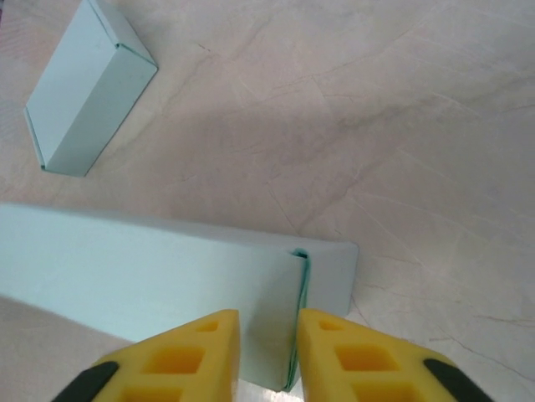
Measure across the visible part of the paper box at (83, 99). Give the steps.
Real size ≈ 16.7 cm
Opposite edges: (46, 169), (126, 22)
Size in the image = √((126 - 46)² + (169 - 22)²) = 167 px
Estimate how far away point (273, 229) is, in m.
0.218
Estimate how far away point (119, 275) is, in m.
0.135
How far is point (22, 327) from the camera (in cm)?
39.3
